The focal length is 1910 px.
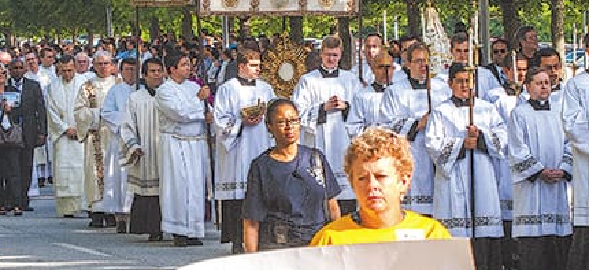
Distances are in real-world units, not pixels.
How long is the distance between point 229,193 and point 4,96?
221 inches

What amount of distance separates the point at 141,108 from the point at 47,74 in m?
9.17

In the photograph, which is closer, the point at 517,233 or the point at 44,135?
the point at 517,233

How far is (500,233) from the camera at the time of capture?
13976mm

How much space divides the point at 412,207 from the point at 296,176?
5156 mm

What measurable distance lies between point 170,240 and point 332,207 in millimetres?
8888

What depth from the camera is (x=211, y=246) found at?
56.8ft

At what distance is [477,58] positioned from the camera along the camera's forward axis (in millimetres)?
14773

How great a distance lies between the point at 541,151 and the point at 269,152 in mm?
4448

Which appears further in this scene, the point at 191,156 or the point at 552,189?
the point at 191,156

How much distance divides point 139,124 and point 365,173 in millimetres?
12169

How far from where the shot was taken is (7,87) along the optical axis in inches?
857

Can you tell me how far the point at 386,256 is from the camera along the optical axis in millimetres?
5615

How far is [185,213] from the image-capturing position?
17.5m

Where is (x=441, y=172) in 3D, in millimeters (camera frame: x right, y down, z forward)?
(1076, 270, 13950)

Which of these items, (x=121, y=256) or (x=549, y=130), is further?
(x=121, y=256)

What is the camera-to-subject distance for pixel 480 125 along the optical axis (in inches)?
544

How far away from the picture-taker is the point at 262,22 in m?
44.0

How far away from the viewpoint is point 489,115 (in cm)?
1391

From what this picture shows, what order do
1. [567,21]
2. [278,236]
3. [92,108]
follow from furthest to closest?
1. [567,21]
2. [92,108]
3. [278,236]

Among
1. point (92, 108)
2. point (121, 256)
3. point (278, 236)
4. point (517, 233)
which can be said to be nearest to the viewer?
point (278, 236)

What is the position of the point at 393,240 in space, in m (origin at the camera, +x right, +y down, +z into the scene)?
(0.30, 0.32, 5.83)

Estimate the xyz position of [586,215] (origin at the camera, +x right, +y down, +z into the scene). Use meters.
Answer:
(1.96, 0.54, 12.78)
